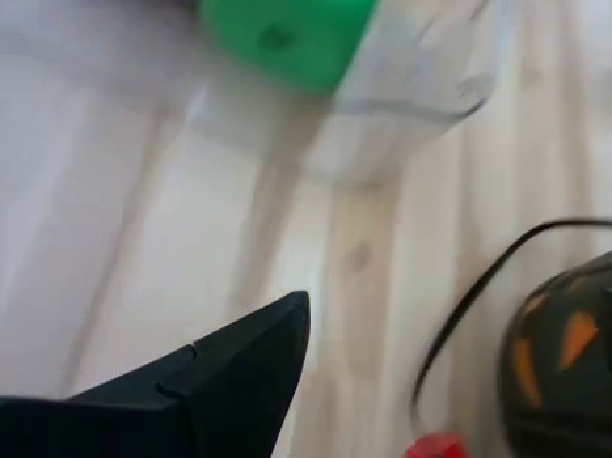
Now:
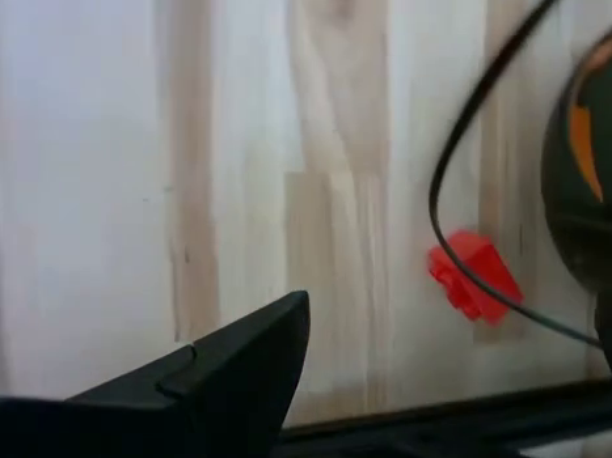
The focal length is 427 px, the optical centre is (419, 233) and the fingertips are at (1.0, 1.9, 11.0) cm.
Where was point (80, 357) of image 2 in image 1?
out of view
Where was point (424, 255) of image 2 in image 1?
[403, 452]
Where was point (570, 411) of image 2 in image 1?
out of view
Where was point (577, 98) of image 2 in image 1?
[519, 334]
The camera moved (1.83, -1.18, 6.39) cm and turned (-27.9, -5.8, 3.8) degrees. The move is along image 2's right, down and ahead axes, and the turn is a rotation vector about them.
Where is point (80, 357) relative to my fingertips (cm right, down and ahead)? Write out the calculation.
Match in image 1: out of view, so can't triangulate
Depth ≈ 15.5 cm
Right of the camera ≈ -12.5 cm
Down from the camera ≈ 4.6 cm
From the fingertips = (right, down, depth) − fingertips = (-12.5, 4.6, 15.5) − (1.0, 1.9, 11.0) = (-13.5, 2.7, 4.5) cm
Would closing now pinch that exact spot? no
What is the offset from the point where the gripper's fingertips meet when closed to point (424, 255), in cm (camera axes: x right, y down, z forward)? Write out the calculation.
Match in image 1: (403, 452)
Lens distortion: small
Without the rotation = (403, 452) rotated by (27.9, 5.8, -3.8) degrees = (453, 227)
Shift in x = 453 − 424 = 29 px
Pixels from centre = 453 − 419 = 34 px
Depth = (focal length × move right − pixels from centre × move ahead) ÷ shift = (427 × 1.83 − 34 × 6.39) ÷ 29 = (781.41 − 217.26) ÷ 29 = 564.15 ÷ 29 = 19.5 cm
Right of the camera = (x − centre x) × depth ÷ focal length = (424 − 419) × 19.5 ÷ 427 = 0.2 cm
Down from the camera = (y − centre y) × depth ÷ focal length = (255 − 233) × 19.5 ÷ 427 = 1.0 cm
From the fingertips = (right, down, depth) − fingertips = (0.2, 1.0, 19.5) − (1.0, 1.9, 11.0) = (-0.8, -0.9, 8.5) cm
Would closing now pinch that exact spot? no
